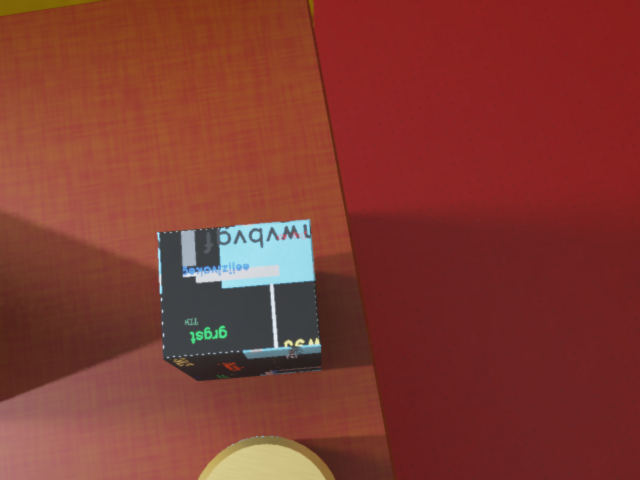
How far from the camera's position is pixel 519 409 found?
130.2 cm

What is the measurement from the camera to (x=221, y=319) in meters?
0.426

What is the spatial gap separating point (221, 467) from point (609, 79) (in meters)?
1.195

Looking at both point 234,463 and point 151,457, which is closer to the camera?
point 234,463

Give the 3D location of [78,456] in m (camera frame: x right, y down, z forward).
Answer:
(-0.146, 0.131, 0.529)

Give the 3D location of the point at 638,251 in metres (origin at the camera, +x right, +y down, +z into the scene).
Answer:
(0.494, 0.018, 1.360)

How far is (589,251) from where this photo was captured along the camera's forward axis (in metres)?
1.360

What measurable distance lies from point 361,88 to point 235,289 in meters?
1.041

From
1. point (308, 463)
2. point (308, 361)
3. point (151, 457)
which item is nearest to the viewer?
point (308, 463)

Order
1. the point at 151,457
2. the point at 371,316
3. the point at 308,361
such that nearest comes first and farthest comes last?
the point at 308,361, the point at 151,457, the point at 371,316

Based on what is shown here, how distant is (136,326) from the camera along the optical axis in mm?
548

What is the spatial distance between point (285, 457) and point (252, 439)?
0.061ft

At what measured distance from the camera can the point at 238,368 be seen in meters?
0.489

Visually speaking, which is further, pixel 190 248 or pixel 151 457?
pixel 151 457

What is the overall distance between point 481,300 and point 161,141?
856 mm

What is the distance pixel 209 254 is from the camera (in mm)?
434

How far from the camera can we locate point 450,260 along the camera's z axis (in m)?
1.358

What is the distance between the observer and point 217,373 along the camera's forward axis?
1.657 ft

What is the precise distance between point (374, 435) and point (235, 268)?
6.38 inches

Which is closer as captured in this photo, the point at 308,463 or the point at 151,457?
the point at 308,463

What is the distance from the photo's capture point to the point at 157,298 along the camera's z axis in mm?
553

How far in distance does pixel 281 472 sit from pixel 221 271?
0.101 m

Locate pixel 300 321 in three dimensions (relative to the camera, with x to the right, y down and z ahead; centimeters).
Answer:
(-0.9, 4.0, 42.6)
